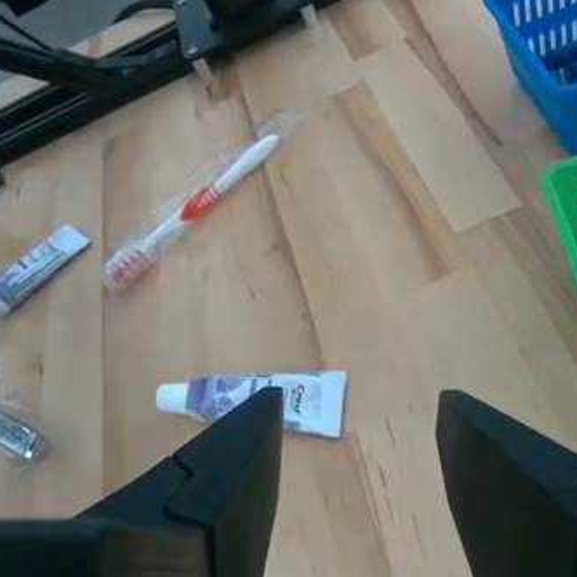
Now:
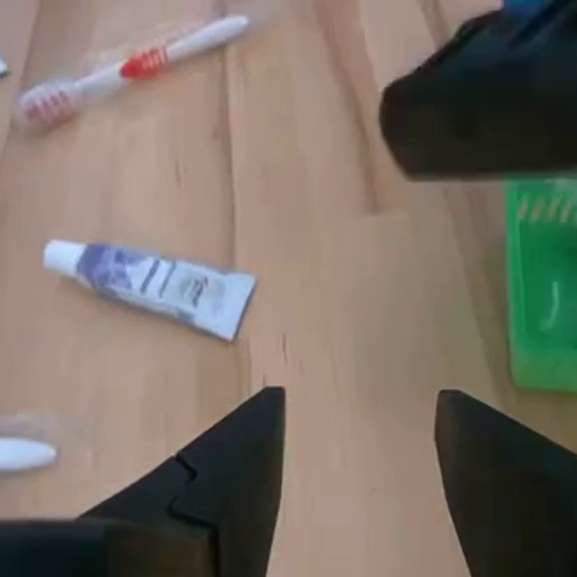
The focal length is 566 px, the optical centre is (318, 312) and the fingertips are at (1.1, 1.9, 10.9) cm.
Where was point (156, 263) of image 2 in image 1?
[253, 382]
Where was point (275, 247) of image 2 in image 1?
[357, 338]
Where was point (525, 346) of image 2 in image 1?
out of view
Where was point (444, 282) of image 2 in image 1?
[526, 327]
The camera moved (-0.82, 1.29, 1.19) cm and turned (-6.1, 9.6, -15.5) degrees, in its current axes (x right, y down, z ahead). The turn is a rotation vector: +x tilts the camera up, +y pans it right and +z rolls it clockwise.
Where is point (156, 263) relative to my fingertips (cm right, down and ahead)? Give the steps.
In image 1: (253, 382)
Lens distortion: small
Without the rotation = (253, 382) rotated by (6.1, -9.6, 15.5) degrees = (147, 290)
Disparity in y = 290 − 263 = 27 px
Pixels from centre = 290 − 312 = -22 px
Depth = (focal length × move down − pixels from centre × move ahead) / disparity = (566 × 1.29 − (-22) × 1.19) / 27 = (730.14 − (-26.18)) / 27 = 756.32 / 27 = 28.0 cm
Right of the camera = (x − centre x) × depth / focal length = (156 − 318) × 28.0 / 566 = -8.0 cm
Down from the camera = (y − centre y) × depth / focal length = (263 − 312) × 28.0 / 566 = -2.4 cm
Offset = (right, down, depth) − fingertips = (-8.0, -2.4, 28.0) − (1.1, 1.9, 10.9) = (-9.1, -4.3, 17.1) cm
Between the fingers? no
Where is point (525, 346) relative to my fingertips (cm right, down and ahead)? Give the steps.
In image 1: out of view, so can't triangulate
Estimated depth ≈ 19.7 cm
Right of the camera = (x − centre x) × depth / focal length = (525 − 318) × 19.7 / 566 = 7.2 cm
Down from the camera = (y − centre y) × depth / focal length = (346 − 312) × 19.7 / 566 = 1.2 cm
Offset = (right, down, depth) − fingertips = (7.2, 1.2, 19.7) − (1.1, 1.9, 10.9) = (6.1, -0.7, 8.8) cm
Between the fingers? no
